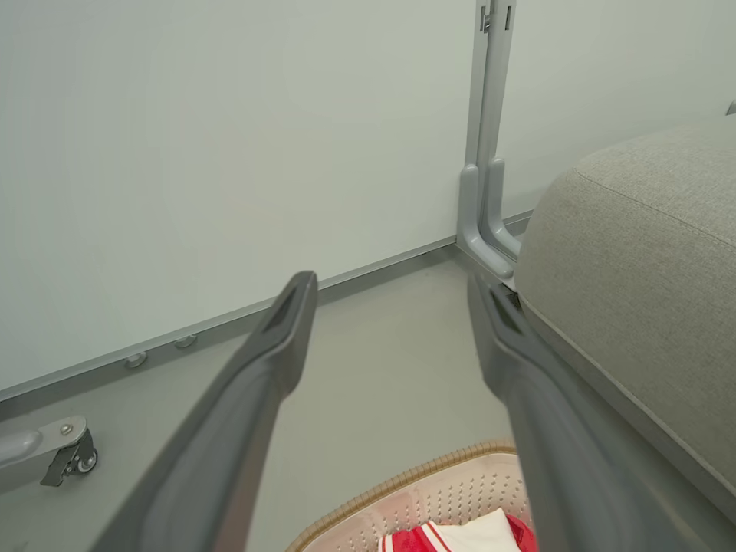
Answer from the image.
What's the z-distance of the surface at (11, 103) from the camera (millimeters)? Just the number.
395

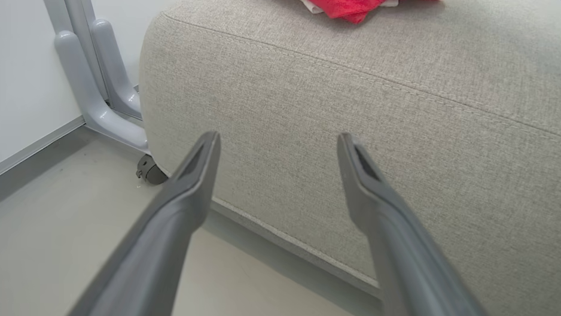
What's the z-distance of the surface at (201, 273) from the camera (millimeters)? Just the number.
427

